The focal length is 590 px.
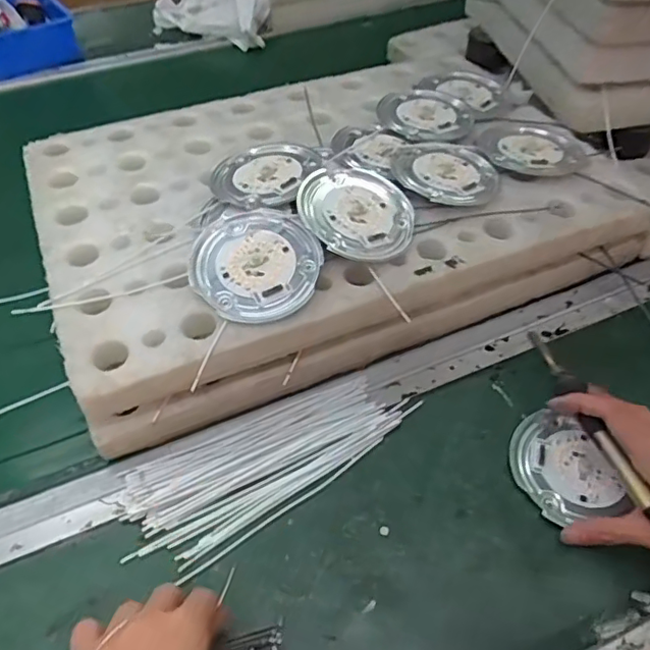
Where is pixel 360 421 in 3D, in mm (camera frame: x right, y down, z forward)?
(29, 79, 484)

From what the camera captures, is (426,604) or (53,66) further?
(53,66)

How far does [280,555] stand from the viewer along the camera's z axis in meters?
0.416

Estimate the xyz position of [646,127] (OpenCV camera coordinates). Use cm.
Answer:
(36.7, -22.5, 67.5)

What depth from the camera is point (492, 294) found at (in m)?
0.550

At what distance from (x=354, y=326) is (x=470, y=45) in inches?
22.33

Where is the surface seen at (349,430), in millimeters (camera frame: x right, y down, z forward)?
(20, 85, 478)

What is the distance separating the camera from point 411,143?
1.992ft

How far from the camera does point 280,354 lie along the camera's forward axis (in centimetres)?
47.7

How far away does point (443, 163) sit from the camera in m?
0.579

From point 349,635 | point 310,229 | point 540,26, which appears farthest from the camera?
point 540,26

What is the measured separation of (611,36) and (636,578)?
48.1cm

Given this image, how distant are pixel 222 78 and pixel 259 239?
632 millimetres

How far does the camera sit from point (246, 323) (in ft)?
1.517

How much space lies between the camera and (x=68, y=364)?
44.3 cm

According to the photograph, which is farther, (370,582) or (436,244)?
(436,244)

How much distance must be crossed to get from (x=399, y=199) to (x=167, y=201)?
223mm

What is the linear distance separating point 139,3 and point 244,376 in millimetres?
1162

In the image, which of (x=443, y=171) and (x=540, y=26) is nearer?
(x=443, y=171)

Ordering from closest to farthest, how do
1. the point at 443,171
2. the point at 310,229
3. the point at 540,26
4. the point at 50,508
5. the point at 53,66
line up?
1. the point at 50,508
2. the point at 310,229
3. the point at 443,171
4. the point at 540,26
5. the point at 53,66

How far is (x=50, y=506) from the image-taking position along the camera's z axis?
0.439 metres

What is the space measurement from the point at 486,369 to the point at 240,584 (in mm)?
273

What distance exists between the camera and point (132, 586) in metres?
0.402
